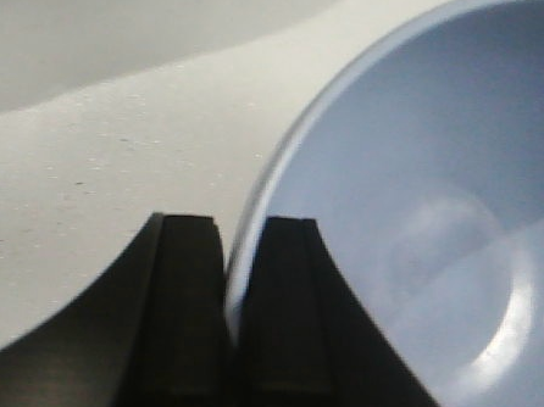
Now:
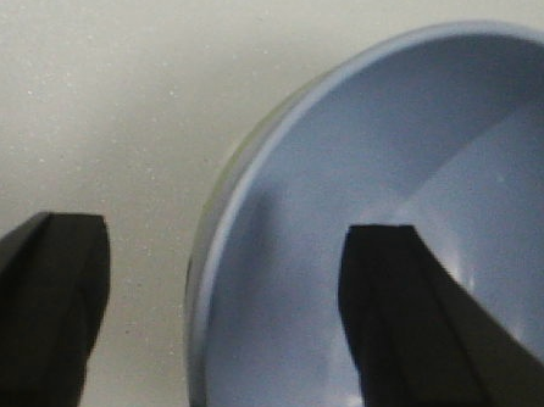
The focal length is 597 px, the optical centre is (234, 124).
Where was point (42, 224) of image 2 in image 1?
on the gripper
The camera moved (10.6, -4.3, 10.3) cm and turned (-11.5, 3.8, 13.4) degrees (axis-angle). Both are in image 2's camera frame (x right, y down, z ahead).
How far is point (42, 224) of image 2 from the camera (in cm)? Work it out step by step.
Match in image 1: it moves with the camera, so can't triangulate
Depth by eye ≈ 10.5 cm
